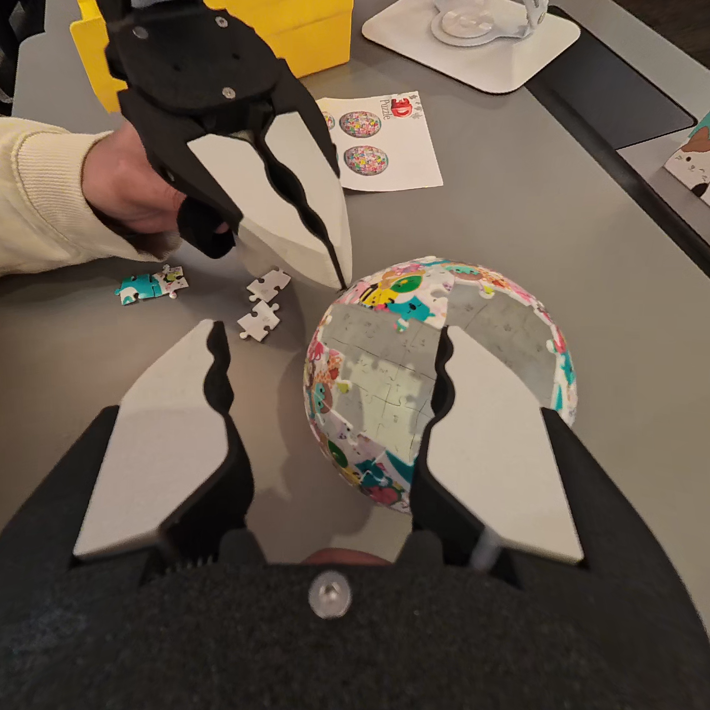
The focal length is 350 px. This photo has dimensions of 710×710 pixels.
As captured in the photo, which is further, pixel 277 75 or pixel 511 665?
pixel 277 75

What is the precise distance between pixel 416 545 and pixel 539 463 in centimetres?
3.4

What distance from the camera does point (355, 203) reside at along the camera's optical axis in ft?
1.10

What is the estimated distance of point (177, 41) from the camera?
0.15 m

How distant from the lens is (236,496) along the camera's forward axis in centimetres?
7.0

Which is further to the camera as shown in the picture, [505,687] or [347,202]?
[347,202]

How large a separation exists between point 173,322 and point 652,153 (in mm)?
469

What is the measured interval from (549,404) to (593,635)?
0.10m

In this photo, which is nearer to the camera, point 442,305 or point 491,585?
point 491,585

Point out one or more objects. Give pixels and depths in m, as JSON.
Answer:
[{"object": "white stand", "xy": [473, 38], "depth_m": 0.420}, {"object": "instruction sheet", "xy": [378, 142], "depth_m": 0.367}, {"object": "ball", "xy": [373, 386], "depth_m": 0.136}, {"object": "yellow bin", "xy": [278, 2], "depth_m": 0.340}]

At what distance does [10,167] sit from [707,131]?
0.52m

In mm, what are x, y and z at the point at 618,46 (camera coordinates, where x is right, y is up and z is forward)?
(300, 355, 417)

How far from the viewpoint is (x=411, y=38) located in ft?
1.43

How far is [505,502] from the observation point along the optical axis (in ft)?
0.22

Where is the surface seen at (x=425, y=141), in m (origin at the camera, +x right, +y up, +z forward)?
(0.071, 0.223, 0.366)

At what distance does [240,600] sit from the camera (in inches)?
1.88

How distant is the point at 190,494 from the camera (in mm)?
64

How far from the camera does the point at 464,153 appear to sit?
1.169ft
